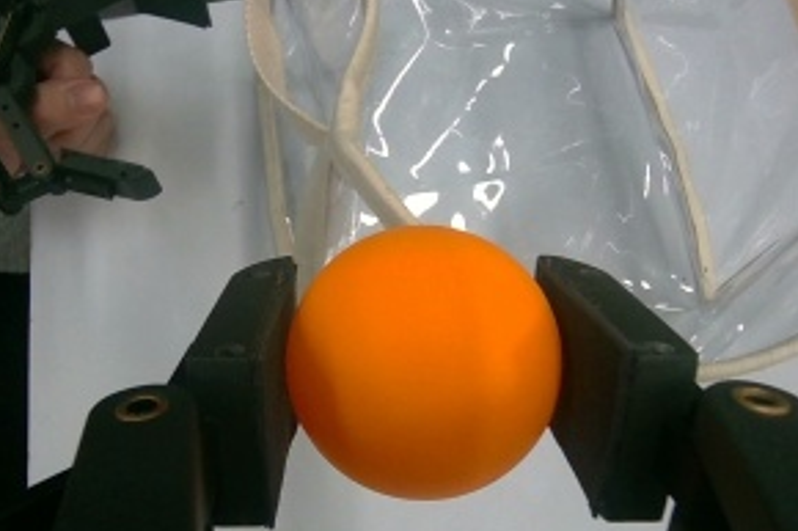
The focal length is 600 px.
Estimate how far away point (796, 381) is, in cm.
31.8
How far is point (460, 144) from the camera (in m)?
0.369
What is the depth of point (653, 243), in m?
0.343
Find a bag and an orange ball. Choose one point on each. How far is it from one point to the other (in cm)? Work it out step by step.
Bag: at (692, 138), depth ≈ 35.4 cm
Orange ball: at (425, 339), depth ≈ 8.7 cm
Difference in the image plane ≈ 21.3 cm
Depth difference = 35.4 − 8.7 = 26.7 cm
Straight-line distance = √(difference in the image plane² + depth difference²) = √(21.3² + 26.7²) = 34.2 cm
